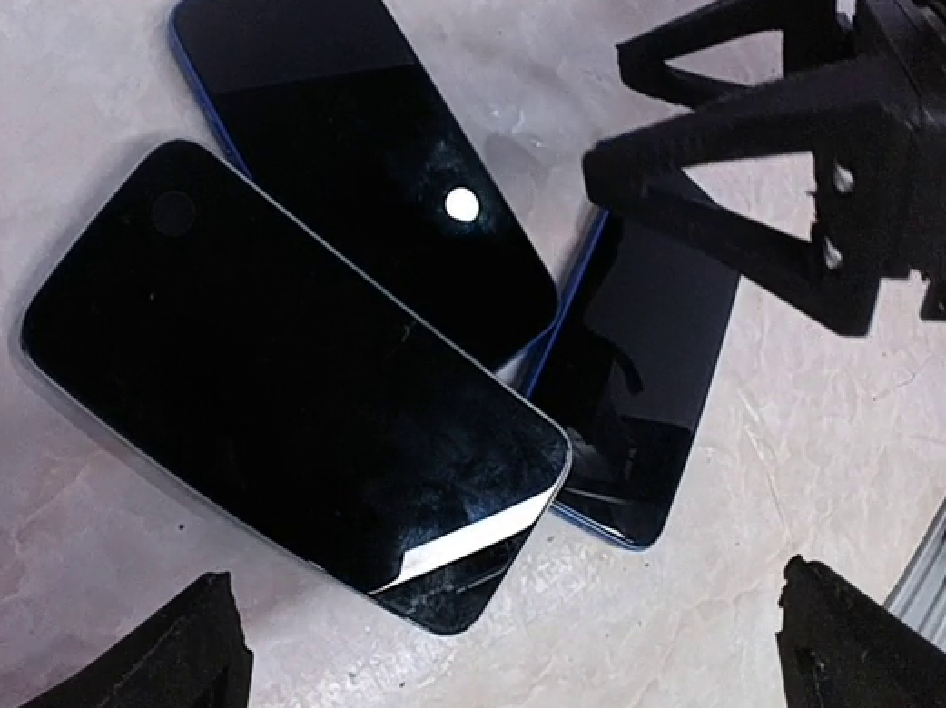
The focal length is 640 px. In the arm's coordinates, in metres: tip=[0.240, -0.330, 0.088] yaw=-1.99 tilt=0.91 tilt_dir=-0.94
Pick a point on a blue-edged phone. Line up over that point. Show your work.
Blue-edged phone: at (623, 369)
Where the gripper would land: (359, 563)
Error right in the picture ≈ 0.092 m
Error up in the picture ≈ 0.059 m
Picture right, in the arm's axes = (cos(yaw), sin(yaw)) = (cos(-1.99), sin(-1.99)) = (-0.407, -0.913)
Picture up, in the arm's axes = (-sin(yaw), cos(yaw)) = (0.913, -0.407)
Move = error right * picture right + error up * picture up = 0.092 * (-0.407, -0.913) + 0.059 * (0.913, -0.407) = (0.016, -0.108) m
New position = tip + move = (0.240, -0.330) + (0.016, -0.108) = (0.256, -0.438) m
Distance to move = sqrt(0.016^2 + (-0.108)^2) = 0.109 m
Already lined up (within 0.02 m)? 0.109 >= 0.02, so no
